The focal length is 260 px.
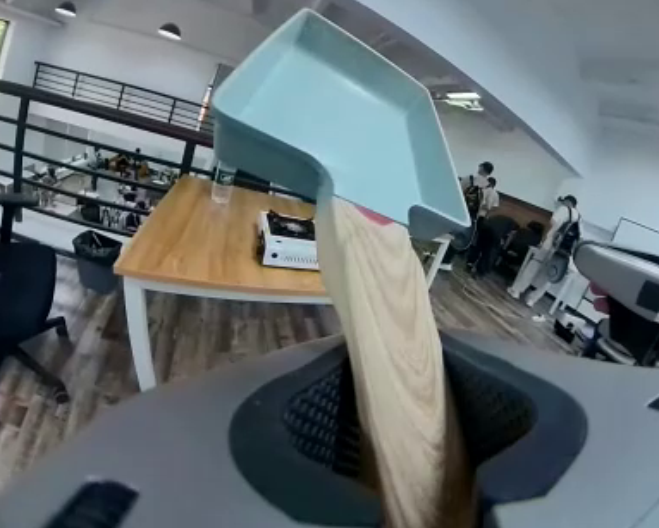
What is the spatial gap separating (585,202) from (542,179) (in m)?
0.88

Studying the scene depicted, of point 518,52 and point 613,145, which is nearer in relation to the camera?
point 518,52

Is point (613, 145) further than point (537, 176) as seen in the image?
No

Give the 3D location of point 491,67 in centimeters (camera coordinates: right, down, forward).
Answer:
(133.2, -166.2, 151.9)

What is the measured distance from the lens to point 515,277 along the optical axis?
3589 millimetres

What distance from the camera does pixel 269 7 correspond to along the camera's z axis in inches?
152.56

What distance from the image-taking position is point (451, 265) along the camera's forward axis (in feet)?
12.05

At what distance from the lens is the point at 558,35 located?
138.0 cm

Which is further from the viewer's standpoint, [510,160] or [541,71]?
[510,160]

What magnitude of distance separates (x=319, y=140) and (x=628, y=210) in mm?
4547

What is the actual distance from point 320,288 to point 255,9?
640.2 centimetres

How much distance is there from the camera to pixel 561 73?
5.471ft

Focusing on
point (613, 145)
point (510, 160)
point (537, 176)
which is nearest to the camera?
point (613, 145)

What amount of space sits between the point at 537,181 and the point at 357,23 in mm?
4542

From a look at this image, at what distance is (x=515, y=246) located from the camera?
11.815ft

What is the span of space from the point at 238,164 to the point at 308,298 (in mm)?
777

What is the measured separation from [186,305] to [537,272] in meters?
4.02

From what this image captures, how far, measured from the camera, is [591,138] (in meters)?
2.32

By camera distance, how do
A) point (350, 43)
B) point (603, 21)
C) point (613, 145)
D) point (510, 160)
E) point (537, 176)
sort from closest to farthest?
point (350, 43)
point (603, 21)
point (613, 145)
point (537, 176)
point (510, 160)

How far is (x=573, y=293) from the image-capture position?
279.1cm

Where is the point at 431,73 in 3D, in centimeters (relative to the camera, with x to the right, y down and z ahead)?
(201.8, -404.6, 426.1)

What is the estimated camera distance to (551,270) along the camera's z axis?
281.9 cm

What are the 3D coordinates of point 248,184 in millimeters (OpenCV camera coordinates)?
(-559, -512, 1721)
